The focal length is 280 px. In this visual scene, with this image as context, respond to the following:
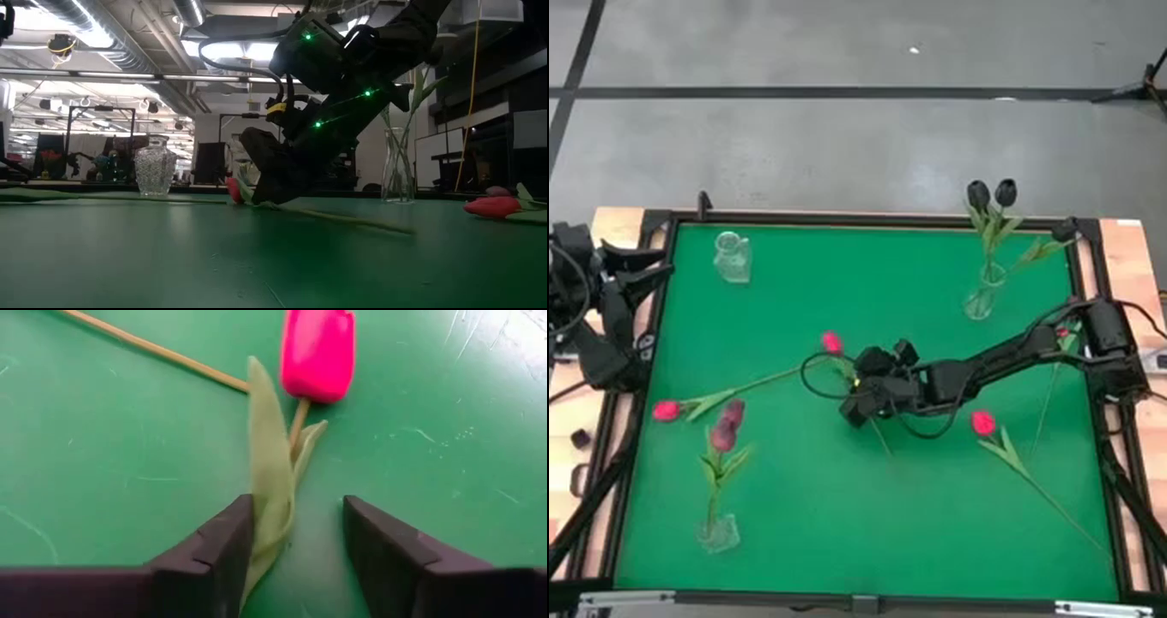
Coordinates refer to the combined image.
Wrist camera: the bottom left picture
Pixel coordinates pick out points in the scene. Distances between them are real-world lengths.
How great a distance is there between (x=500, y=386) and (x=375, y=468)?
7.3 cm

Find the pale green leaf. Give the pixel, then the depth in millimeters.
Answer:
[269, 507], 98 millimeters

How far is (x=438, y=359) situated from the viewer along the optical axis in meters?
0.129

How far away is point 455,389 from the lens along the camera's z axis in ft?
0.399

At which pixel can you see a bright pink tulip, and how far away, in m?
(318,353), 0.098 m

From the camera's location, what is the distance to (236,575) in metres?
0.076

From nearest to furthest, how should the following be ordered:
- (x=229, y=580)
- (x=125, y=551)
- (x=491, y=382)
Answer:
(x=229, y=580), (x=125, y=551), (x=491, y=382)

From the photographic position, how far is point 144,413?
0.123 metres

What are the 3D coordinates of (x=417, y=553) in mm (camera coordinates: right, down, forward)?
(33, 21, 63)

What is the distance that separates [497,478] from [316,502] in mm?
69

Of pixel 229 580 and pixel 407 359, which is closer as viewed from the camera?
pixel 229 580

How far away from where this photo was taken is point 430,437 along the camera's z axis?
0.367 ft

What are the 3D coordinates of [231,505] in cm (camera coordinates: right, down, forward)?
(-1.3, 1.4, 9.3)

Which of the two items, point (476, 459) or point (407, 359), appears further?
point (407, 359)

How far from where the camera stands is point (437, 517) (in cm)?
9.8

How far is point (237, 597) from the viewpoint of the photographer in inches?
3.08

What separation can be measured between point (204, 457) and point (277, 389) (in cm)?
4.5

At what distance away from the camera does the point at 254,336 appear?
139mm

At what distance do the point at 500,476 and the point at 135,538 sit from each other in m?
0.137
